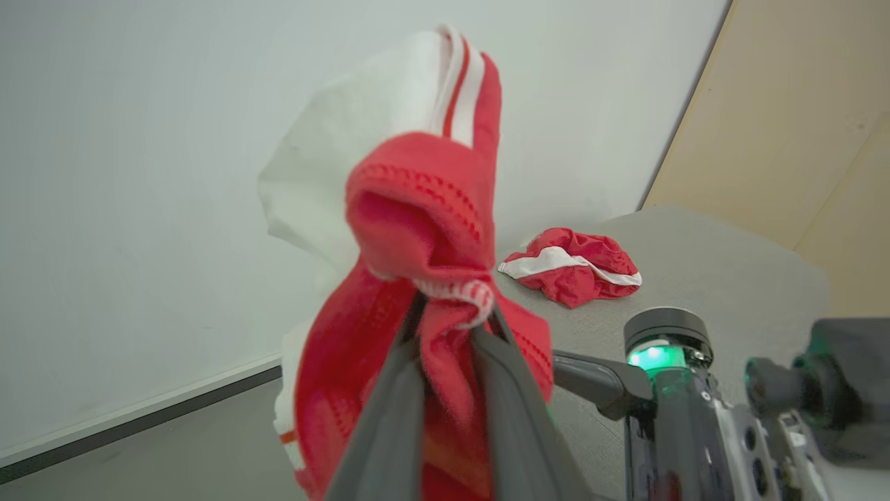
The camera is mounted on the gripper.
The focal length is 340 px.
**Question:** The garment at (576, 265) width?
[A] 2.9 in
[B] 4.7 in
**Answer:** [B]

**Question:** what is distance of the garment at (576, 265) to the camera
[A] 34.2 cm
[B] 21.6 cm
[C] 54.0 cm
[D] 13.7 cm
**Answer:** [C]

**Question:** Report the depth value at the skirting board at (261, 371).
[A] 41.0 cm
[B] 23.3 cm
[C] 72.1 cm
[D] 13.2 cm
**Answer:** [C]

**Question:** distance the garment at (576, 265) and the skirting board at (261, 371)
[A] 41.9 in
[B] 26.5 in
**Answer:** [B]

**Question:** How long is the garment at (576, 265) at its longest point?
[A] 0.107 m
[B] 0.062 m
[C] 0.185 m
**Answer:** [C]

